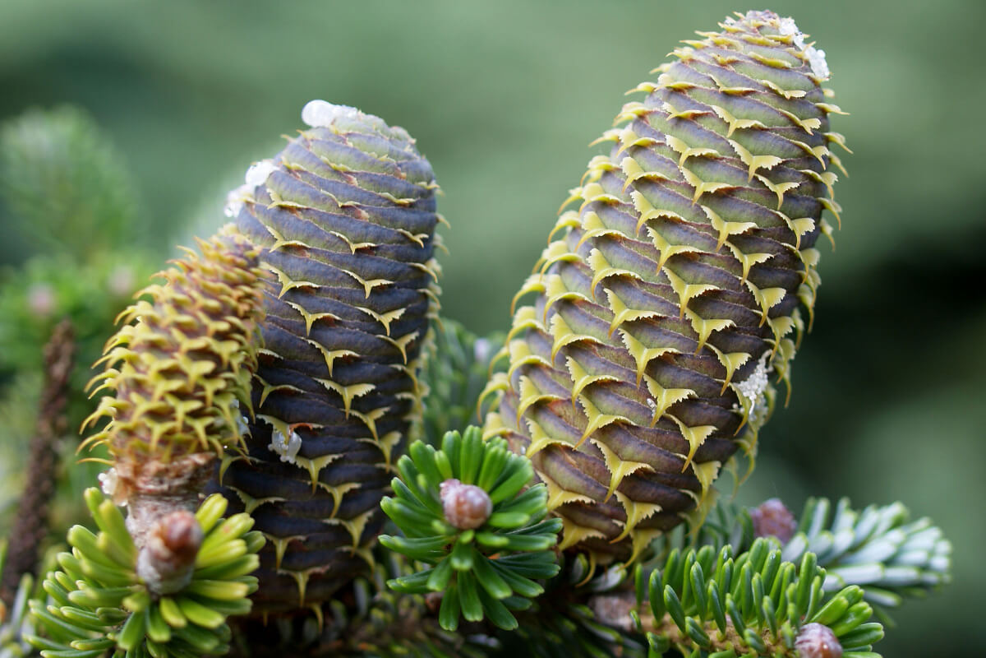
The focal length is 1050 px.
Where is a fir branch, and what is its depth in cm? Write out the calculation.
Location: (852, 548)
Edges: (706, 522), (951, 565)
Size in pixels = sqrt((951 - 706)**2 + (565 - 522)**2) = 249 px
Real size ~ 3.1 cm
Depth = focal length * real size / size in pixels = 1050 * 3.1 / 249 = 13.1 cm
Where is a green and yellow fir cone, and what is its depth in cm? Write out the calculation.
Location: (674, 288)
Edges: (572, 544), (780, 20)
Size in pixels = sqrt((780 - 572)**2 + (544 - 20)**2) = 564 px
Real size ~ 6.0 cm
Depth = focal length * real size / size in pixels = 1050 * 6.0 / 564 = 11.2 cm
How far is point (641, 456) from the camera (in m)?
0.112
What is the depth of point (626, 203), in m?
0.113
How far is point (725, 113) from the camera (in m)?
0.110
